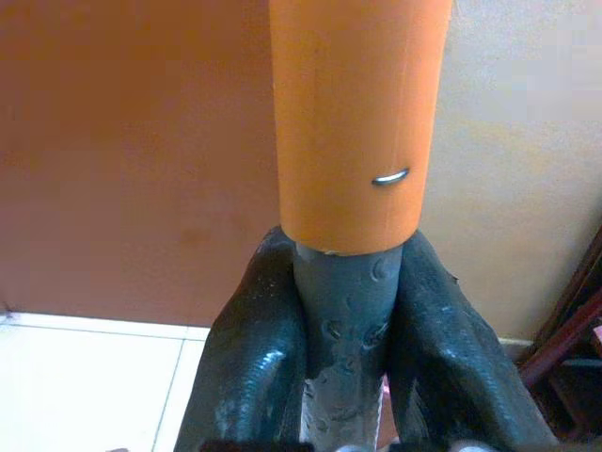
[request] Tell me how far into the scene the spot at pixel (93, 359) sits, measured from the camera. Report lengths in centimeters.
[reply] 86.6 centimeters
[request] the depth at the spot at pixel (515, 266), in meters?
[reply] 0.858 meters
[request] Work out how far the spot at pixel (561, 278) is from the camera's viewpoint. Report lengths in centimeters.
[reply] 85.9 centimeters
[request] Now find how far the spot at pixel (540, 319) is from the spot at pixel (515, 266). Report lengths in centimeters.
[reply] 21.6 centimeters
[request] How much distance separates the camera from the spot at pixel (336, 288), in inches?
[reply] 2.5 inches
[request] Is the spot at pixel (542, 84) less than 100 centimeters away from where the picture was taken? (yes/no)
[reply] Yes
